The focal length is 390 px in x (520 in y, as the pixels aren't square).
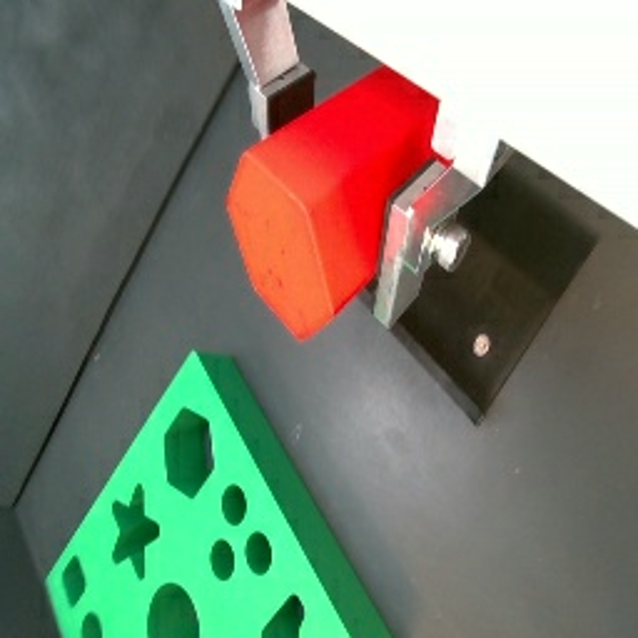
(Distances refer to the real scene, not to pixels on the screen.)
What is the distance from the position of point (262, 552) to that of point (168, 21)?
36.0 cm

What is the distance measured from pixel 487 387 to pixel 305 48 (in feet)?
0.901

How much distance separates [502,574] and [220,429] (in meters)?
0.209

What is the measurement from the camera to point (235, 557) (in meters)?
0.281

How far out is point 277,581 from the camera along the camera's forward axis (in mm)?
266

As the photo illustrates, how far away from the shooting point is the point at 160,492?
31.5 cm

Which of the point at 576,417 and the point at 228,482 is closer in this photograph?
the point at 576,417

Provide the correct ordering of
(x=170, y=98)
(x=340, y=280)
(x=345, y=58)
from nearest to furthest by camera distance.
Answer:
(x=340, y=280)
(x=345, y=58)
(x=170, y=98)

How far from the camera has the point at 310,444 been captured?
1.050 ft

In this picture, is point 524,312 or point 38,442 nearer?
point 524,312

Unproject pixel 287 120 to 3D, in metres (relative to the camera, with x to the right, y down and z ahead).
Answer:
(-0.009, -0.057, 0.146)

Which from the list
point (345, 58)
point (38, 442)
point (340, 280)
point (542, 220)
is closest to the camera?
point (340, 280)

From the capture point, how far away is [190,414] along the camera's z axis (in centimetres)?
33.0

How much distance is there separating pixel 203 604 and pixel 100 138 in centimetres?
32.7

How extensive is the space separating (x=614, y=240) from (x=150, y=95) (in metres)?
0.392

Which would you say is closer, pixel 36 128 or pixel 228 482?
pixel 228 482

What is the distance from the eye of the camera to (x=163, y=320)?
1.309ft

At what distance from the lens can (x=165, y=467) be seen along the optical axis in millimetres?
317

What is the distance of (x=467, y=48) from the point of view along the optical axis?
71 mm

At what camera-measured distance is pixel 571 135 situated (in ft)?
0.206

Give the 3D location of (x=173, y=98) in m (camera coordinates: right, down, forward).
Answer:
(-0.135, -0.164, 0.379)

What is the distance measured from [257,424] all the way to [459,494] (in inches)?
6.22

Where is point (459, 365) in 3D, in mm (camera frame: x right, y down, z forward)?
(104, 23, 272)
